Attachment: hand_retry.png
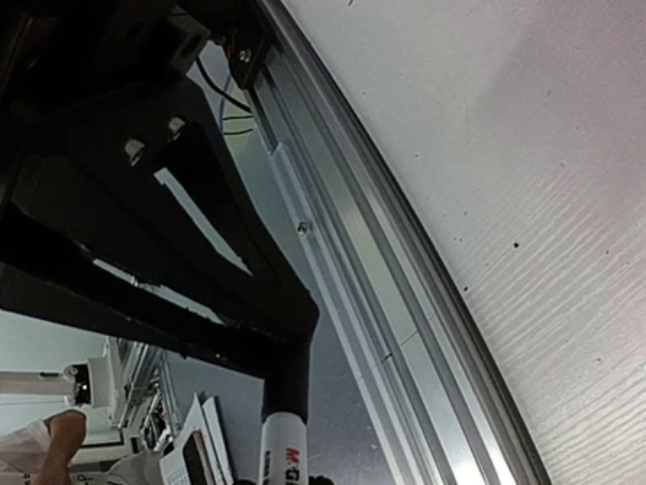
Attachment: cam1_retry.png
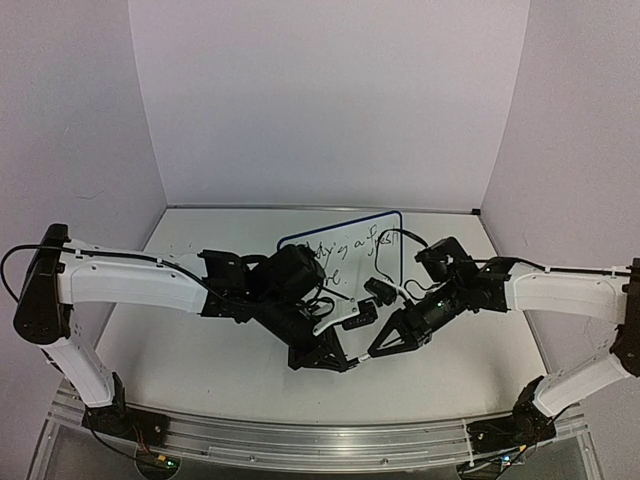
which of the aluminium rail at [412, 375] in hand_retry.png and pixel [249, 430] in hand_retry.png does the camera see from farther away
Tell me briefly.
Pixel [249, 430] in hand_retry.png is more distant.
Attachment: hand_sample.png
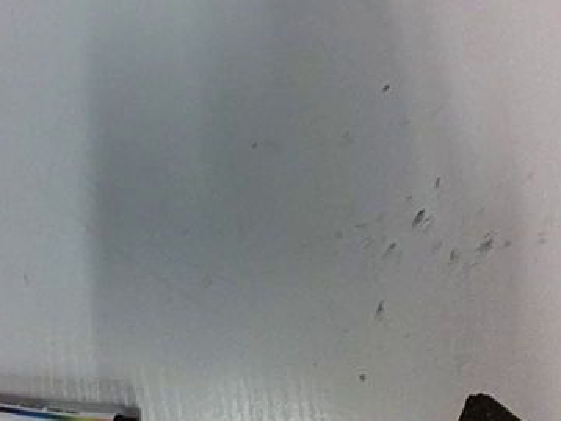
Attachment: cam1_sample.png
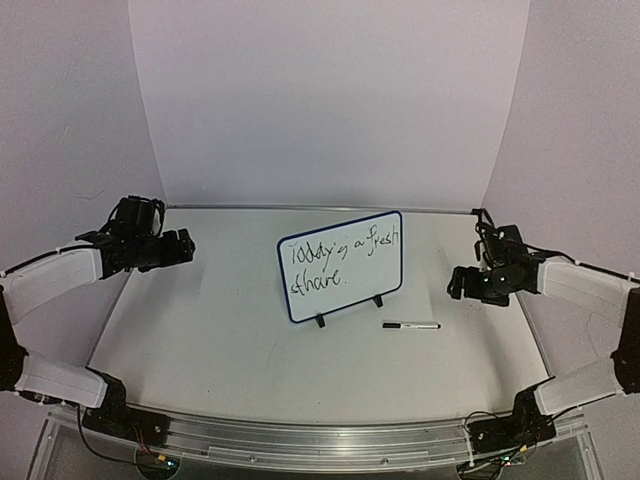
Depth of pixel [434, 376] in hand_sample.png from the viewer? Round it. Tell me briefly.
Close to 18 cm.
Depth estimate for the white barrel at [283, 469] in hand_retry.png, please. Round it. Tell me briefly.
I'd estimate 9 cm.
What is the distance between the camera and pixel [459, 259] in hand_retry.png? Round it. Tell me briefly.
I'd say 27 cm.
